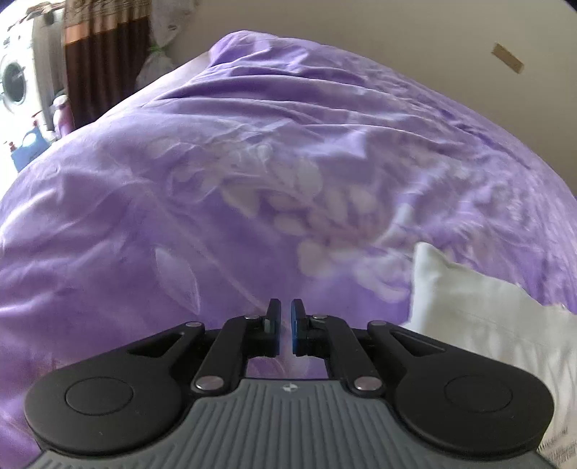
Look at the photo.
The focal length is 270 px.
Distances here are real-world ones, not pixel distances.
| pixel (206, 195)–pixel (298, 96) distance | 24.5cm |
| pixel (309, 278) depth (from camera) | 20.2cm |
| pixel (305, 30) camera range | 116.9cm |
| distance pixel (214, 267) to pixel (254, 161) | 10.0cm |
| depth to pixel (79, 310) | 12.0cm |
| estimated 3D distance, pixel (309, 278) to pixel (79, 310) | 16.4cm |
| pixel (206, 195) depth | 19.1cm |
